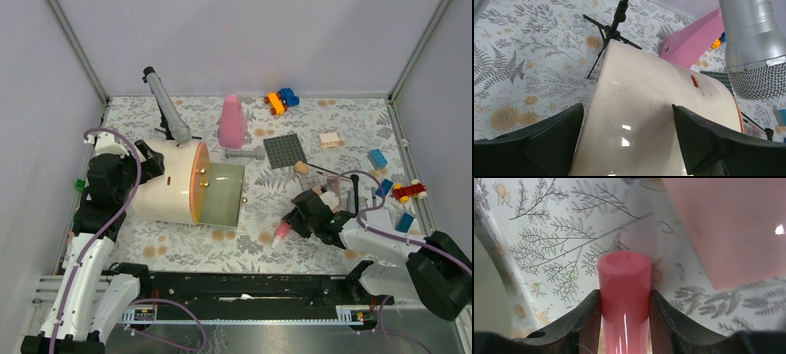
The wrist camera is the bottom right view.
Is the pink square compact at (738, 215) sitting left or right of the fingertips? Answer: Right
What's the camera depth reading for the glossy pink tube at (624, 311)? I need it in inches. Answer: 5.1 inches
how far away is the pink square compact at (738, 215) from the camera in this shot
I need it in inches. Answer: 3.9 inches
